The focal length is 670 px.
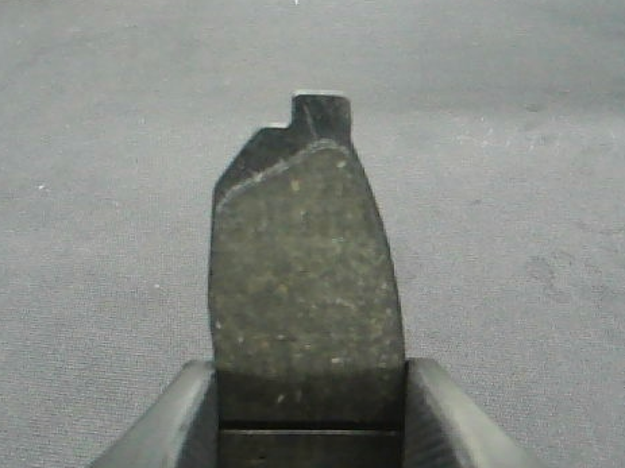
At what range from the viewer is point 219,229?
0.12 m

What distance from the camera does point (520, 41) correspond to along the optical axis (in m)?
0.72

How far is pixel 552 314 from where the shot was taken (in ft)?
1.42

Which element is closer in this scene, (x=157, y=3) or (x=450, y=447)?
(x=450, y=447)

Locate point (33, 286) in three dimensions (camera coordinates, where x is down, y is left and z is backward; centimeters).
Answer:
(3.9, 20.5, -49.1)

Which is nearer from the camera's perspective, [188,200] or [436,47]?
[188,200]

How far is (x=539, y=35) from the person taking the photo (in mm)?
726

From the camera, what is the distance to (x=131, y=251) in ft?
1.67

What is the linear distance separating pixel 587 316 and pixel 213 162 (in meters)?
0.33

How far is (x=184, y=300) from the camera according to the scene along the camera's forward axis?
0.47m

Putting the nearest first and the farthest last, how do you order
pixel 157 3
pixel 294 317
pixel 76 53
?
1. pixel 294 317
2. pixel 76 53
3. pixel 157 3

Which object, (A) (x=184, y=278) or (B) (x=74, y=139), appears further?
(B) (x=74, y=139)

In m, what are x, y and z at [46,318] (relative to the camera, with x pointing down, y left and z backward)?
(0.059, 0.185, -0.465)

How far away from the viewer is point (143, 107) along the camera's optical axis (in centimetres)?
67.5

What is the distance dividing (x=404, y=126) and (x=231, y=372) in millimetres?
524

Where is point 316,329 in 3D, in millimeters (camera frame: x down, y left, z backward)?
(17, -1, -115)

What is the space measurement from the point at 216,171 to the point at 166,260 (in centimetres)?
11.4

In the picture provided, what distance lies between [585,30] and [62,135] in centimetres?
55.3

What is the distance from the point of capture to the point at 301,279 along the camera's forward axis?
0.12m

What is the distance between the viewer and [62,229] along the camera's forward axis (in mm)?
538

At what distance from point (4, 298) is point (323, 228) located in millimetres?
434

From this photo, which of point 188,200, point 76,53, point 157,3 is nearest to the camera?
point 188,200

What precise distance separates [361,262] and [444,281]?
14.04 inches
